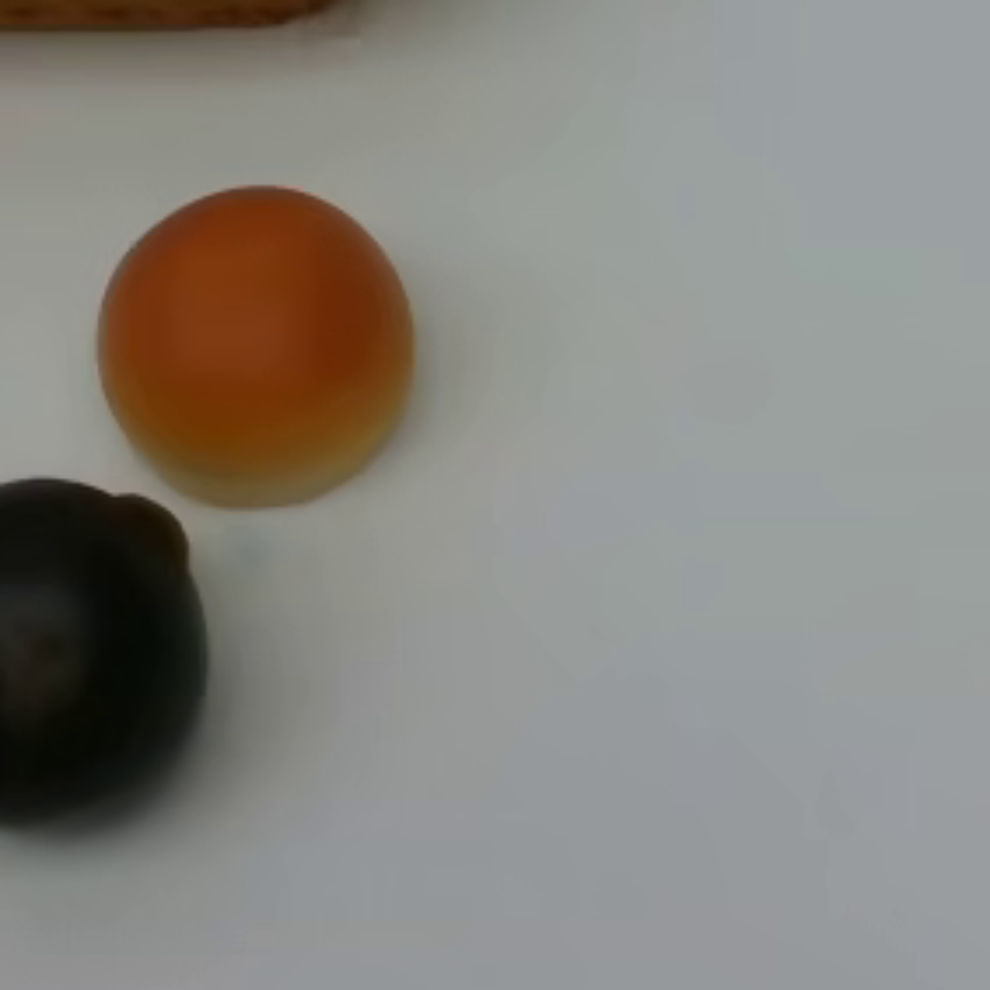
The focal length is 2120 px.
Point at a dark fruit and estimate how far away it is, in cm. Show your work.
Location: (33, 666)
Edges: (4, 489), (59, 817)
Size in pixels = √((59 − 4)² + (817 − 489)²) = 333 px
Real size ≈ 6.0 cm
Distance from the camera = focal length × real size ÷ size in pixels = 2120 × 6.0 ÷ 333 = 38.2 cm
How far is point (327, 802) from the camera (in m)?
0.406
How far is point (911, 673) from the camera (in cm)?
41.9
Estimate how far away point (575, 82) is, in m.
0.533
